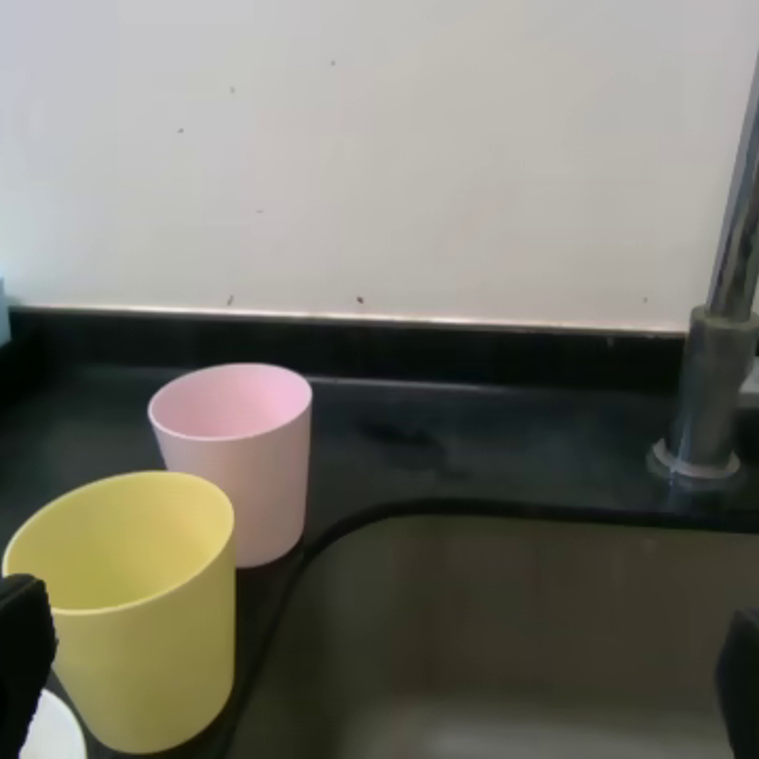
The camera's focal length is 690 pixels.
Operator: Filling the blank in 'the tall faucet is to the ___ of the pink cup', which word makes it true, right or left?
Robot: right
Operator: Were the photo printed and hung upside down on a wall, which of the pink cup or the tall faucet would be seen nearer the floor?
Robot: the tall faucet
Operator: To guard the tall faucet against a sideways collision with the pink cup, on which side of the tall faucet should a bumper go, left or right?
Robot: left
